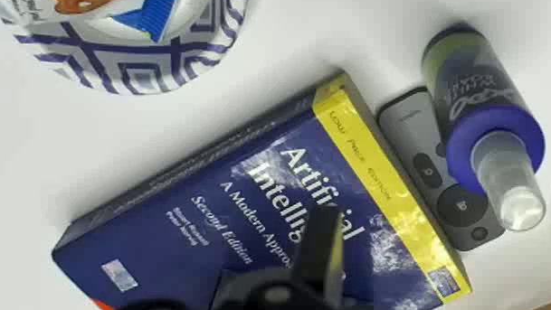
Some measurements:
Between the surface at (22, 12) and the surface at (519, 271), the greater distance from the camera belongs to the surface at (519, 271).
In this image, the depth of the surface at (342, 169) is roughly forty-four centimetres.
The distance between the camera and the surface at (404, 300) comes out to forty-eight centimetres.
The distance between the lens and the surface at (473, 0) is forty-two centimetres.
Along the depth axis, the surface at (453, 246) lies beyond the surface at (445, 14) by seven centimetres.
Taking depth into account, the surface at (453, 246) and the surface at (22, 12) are thirty-three centimetres apart.
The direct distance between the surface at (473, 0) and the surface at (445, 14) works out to two centimetres.
